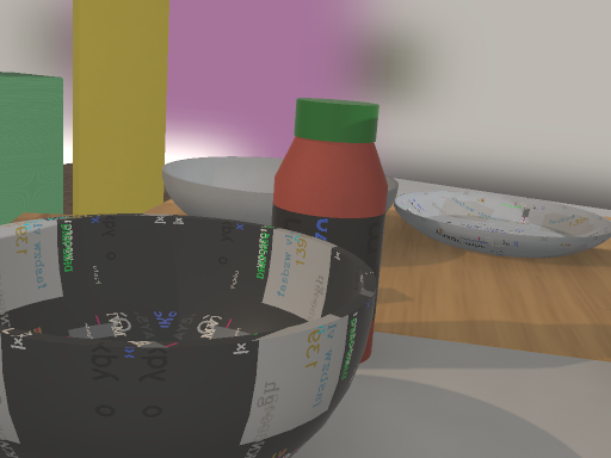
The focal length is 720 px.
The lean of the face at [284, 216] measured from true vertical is 0°.
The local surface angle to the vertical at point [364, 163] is 24°.
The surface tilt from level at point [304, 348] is 89°.
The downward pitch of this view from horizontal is 13°.
